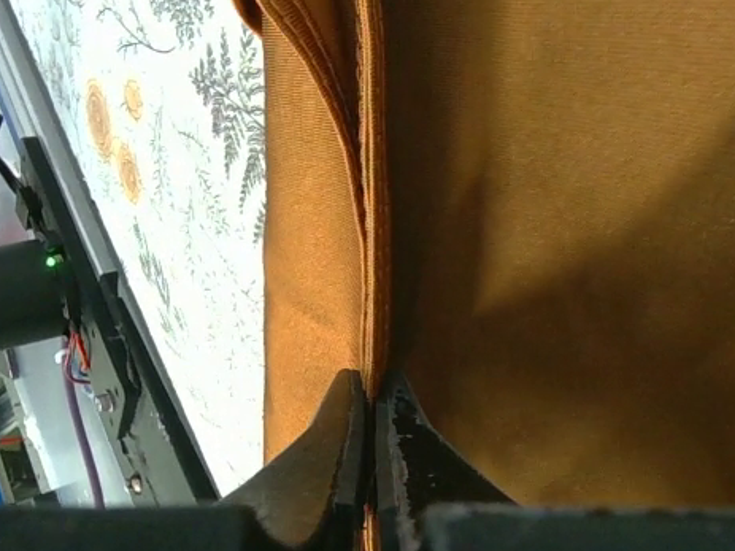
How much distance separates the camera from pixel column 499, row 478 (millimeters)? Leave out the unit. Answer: 142
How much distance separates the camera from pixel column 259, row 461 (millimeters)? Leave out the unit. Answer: 262
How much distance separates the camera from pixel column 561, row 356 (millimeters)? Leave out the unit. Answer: 123
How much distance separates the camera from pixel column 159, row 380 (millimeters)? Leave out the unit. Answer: 366
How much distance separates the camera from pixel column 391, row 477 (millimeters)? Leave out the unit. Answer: 86
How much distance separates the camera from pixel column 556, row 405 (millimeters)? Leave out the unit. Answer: 126
